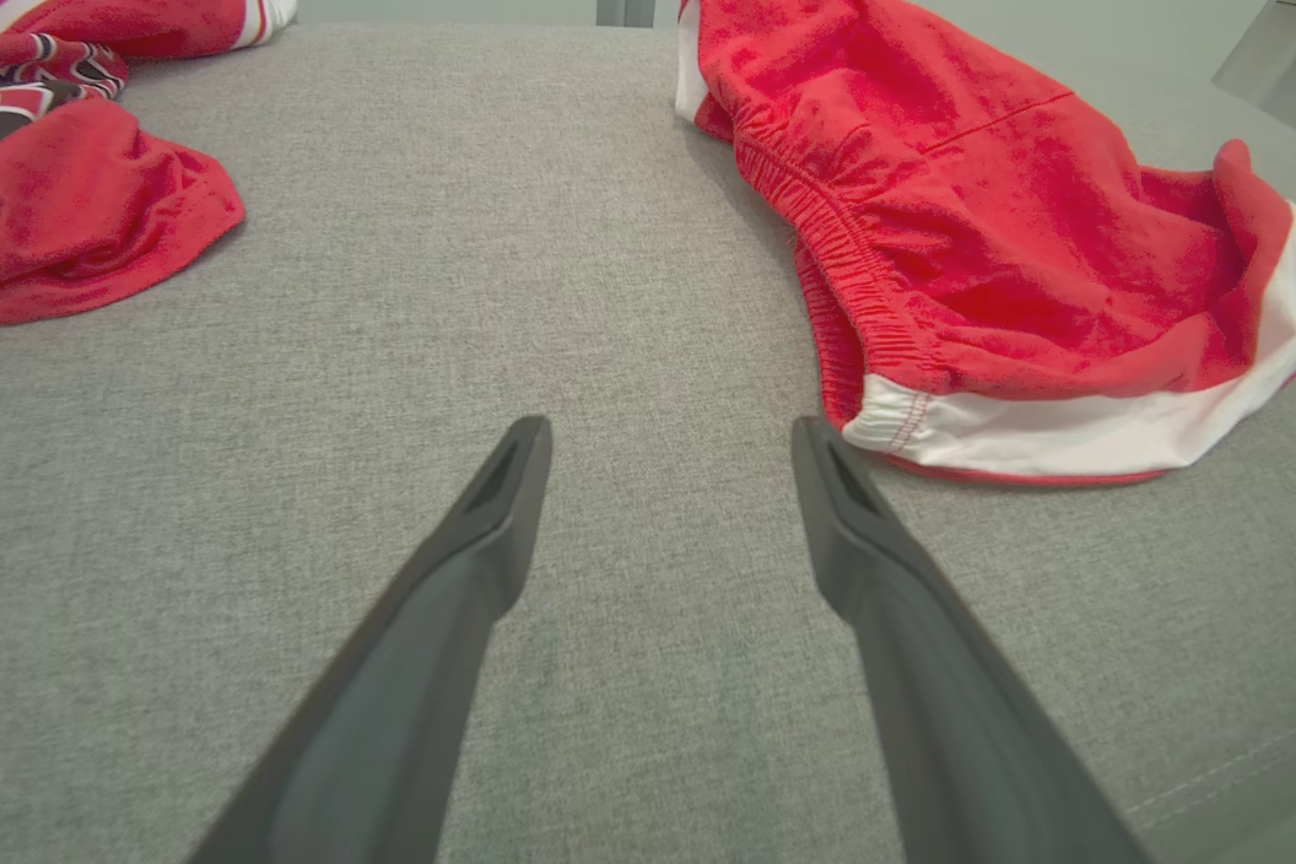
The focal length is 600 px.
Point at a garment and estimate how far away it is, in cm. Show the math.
Pixel: (1075, 301)
Edge pixels: (736, 162), (1277, 390)
Size in pixels = sqrt((1277 - 736)^2 + (390 - 162)^2) = 587 px
Actual size: about 20.7 cm
Distance = focal length * actual size / size in pixels = 600 * 20.7 / 587 = 21.2 cm
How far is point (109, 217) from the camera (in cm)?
18.3
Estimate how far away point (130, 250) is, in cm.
19.1
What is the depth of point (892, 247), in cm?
19.5
